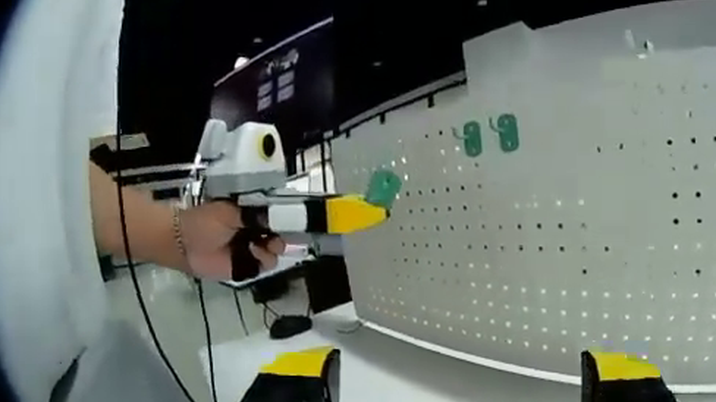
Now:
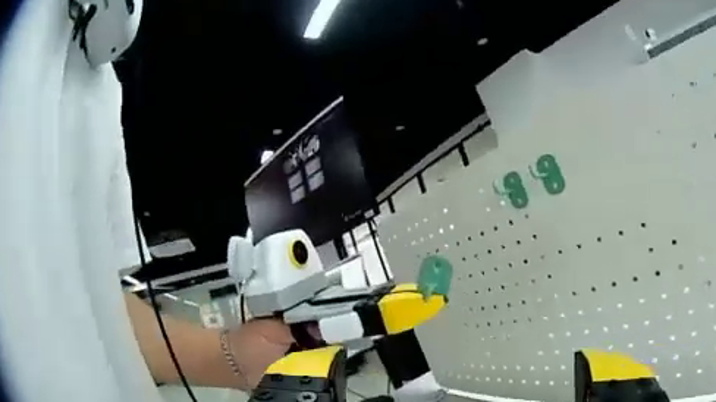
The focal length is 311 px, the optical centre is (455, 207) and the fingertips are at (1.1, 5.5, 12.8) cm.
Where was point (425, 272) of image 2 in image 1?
[374, 184]
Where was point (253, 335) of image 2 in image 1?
[205, 217]
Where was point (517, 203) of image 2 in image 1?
[470, 151]
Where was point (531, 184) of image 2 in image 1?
[488, 136]
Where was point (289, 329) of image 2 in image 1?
[240, 213]
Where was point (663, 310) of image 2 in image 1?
[581, 285]
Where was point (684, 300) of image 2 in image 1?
[602, 281]
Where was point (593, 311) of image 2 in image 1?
[517, 271]
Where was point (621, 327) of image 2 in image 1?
[539, 292]
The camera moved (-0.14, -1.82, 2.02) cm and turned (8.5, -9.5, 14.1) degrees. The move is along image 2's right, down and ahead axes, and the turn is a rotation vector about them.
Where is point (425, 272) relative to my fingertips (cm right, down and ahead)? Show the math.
Same point in image 1: (374, 184)
Lens distortion: small
Corrected for the turn = (374, 184) rotated by (-8.5, 9.5, -14.1) degrees = (429, 244)
Shift in y = 244 − 272 = -28 px
Pixels from centre = 244 − 207 = 37 px
Depth = (focal length × move down − pixels from centre × move ahead) / shift = (311 × (-1.82) − 37 × 2.02) / (-28) = (-566.02 − 74.74) / (-28) = -640.76 / (-28) = 22.9 cm
Right of the camera = (x − centre x) × depth / focal length = (425 − 455) × 22.9 / 311 = -2.2 cm
Down from the camera = (y − centre y) × depth / focal length = (272 − 207) × 22.9 / 311 = 4.8 cm
Offset = (right, down, depth) − fingertips = (-2.2, 4.8, 22.9) − (1.1, 5.5, 12.8) = (-3.3, -0.7, 10.1) cm
Between the fingers? no
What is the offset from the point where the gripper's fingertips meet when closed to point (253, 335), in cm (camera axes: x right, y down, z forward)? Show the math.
Same point in image 1: (205, 217)
Lens distortion: too large to triangulate
Estimated depth ≈ 21.3 cm
Right of the camera ≈ -17.7 cm
Down from the camera ≈ 11.2 cm
Offset = (right, down, depth) − fingertips = (-17.7, 11.2, 21.3) − (1.1, 5.5, 12.8) = (-18.8, 5.7, 8.5) cm
Between the fingers? no
